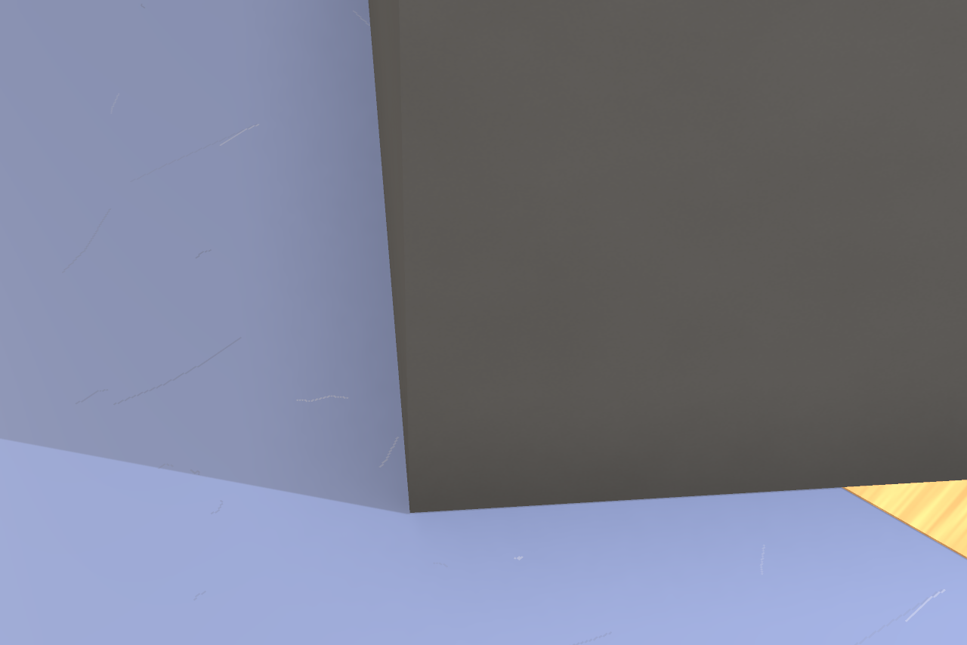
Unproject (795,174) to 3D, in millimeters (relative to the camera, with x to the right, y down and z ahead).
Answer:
(64, -30, 475)

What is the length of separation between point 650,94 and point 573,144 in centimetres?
1.9

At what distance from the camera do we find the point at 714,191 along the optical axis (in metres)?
0.476

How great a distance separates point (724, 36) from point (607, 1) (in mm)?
25

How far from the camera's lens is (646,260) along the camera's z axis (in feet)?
1.604

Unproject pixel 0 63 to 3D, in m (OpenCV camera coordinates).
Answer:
(-0.137, -0.073, 0.657)

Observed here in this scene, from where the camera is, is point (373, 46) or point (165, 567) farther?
point (373, 46)

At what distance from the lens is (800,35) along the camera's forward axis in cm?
44.9

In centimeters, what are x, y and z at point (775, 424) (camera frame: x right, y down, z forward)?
(6.7, 2.3, 53.0)

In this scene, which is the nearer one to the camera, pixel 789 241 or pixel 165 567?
pixel 789 241

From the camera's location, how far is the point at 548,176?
470mm

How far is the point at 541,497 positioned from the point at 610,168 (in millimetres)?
102

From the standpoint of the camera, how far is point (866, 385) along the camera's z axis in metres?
0.523

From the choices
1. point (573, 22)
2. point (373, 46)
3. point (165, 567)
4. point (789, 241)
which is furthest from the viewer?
point (373, 46)

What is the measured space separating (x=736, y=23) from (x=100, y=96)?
10.00 inches

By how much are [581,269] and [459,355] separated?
3.5cm

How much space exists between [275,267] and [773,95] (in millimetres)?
181

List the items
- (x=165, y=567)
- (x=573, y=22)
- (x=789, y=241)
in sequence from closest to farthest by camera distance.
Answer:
(x=573, y=22) < (x=789, y=241) < (x=165, y=567)

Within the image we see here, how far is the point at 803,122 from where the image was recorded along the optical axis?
0.465 meters

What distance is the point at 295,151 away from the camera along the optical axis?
24.84 inches

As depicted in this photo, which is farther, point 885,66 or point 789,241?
point 789,241

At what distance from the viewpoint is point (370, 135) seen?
2.086 feet

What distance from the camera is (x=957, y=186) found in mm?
481
